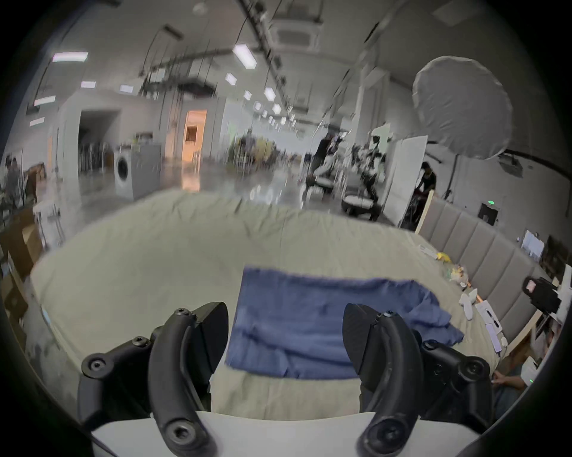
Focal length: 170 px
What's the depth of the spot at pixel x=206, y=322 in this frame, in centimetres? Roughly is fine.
8 centimetres

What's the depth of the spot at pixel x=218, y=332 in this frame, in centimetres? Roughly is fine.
9 centimetres

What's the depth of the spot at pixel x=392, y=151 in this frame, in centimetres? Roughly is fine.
322 centimetres

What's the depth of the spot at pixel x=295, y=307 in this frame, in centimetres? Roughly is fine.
37 centimetres

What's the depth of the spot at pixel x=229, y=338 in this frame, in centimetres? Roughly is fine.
27 centimetres

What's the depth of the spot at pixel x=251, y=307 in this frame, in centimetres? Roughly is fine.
35 centimetres

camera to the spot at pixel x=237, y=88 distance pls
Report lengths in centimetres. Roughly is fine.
558 centimetres

